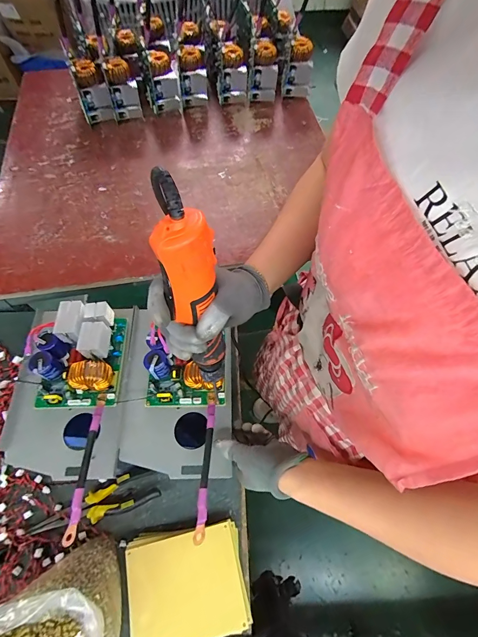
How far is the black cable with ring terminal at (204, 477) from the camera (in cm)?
44.8
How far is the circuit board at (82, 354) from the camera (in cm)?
50.2
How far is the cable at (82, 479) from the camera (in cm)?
44.4
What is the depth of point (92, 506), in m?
0.496
